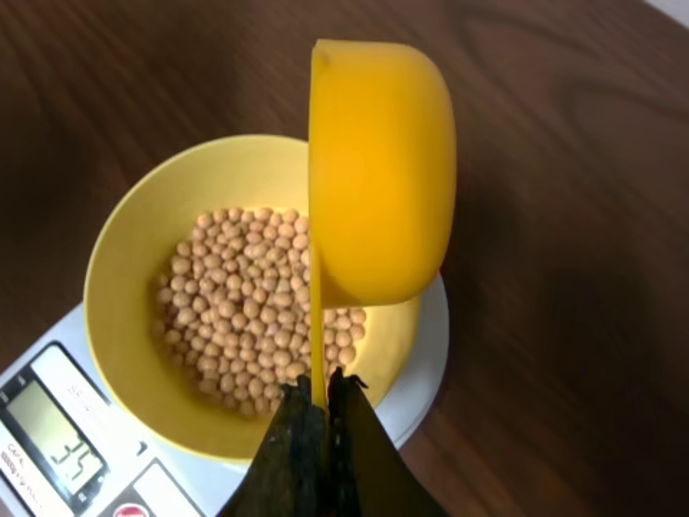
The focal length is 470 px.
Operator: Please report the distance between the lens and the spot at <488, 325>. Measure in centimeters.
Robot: approximately 25.7 centimeters
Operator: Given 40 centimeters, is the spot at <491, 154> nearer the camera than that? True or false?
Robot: true
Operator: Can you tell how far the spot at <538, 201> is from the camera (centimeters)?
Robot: approximately 28.4 centimeters
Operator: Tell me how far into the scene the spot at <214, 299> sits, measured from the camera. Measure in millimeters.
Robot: approximately 195 millimeters
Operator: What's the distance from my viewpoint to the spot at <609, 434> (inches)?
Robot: approximately 9.7 inches
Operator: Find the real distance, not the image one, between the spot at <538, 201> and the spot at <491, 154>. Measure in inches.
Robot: approximately 1.6 inches
